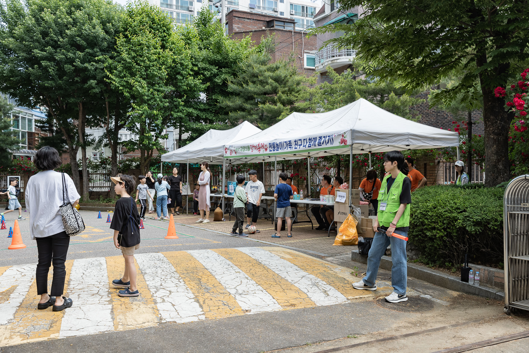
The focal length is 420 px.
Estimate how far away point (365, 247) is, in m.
7.430
